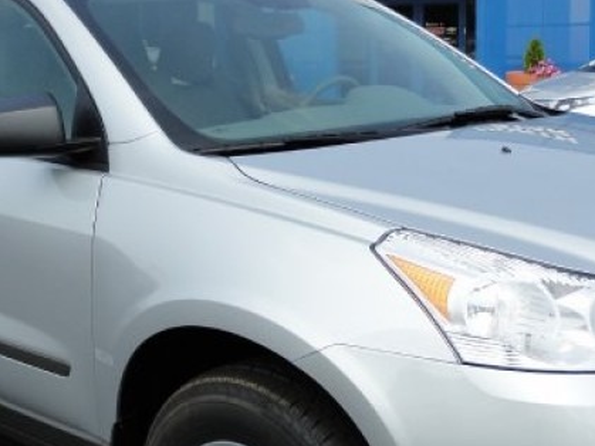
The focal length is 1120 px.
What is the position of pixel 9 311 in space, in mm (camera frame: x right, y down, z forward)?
(-825, 254, 3230)

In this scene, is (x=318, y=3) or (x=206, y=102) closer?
(x=206, y=102)

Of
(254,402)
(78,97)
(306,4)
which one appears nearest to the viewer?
(254,402)

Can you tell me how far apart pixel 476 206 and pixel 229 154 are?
0.69 meters

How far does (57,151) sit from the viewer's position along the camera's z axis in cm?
296

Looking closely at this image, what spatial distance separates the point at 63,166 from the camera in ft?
10.0

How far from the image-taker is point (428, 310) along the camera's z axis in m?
2.27

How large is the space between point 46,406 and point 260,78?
44.7 inches

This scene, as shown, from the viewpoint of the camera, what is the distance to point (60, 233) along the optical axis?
3017 mm

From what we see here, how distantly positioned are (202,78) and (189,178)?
1.80 feet

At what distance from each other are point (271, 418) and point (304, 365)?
16 cm

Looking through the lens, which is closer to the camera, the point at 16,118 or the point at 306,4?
the point at 16,118

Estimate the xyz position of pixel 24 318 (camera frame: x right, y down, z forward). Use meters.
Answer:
(-0.77, 0.27, 3.18)

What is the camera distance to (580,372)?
7.15 ft

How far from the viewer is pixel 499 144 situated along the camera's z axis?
312 cm

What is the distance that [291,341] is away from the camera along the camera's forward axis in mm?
2390

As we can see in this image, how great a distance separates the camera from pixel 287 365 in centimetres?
252

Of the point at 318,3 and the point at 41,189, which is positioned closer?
the point at 41,189

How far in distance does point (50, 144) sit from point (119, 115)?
0.20 meters

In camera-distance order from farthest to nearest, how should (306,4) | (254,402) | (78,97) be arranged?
(306,4)
(78,97)
(254,402)

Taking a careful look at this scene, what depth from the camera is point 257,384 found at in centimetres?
251

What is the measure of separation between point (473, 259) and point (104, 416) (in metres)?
1.17

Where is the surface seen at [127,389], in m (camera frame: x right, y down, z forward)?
(-0.44, 0.43, 2.90)
